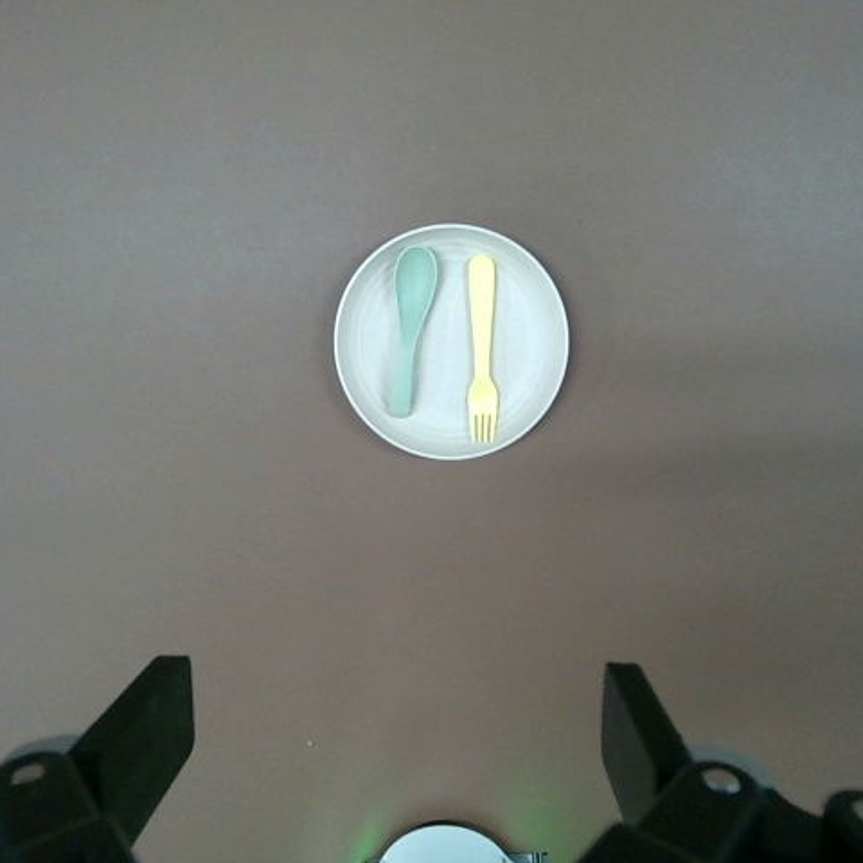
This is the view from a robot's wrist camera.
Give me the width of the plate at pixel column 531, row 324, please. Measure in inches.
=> 7.9 in
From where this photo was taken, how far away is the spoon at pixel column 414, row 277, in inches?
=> 23.2 in.
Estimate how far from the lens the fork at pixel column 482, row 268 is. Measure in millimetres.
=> It's 591 mm away.
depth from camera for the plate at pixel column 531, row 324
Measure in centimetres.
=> About 60.5 cm.
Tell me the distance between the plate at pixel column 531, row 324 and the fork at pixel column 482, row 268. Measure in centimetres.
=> About 6.4 cm.
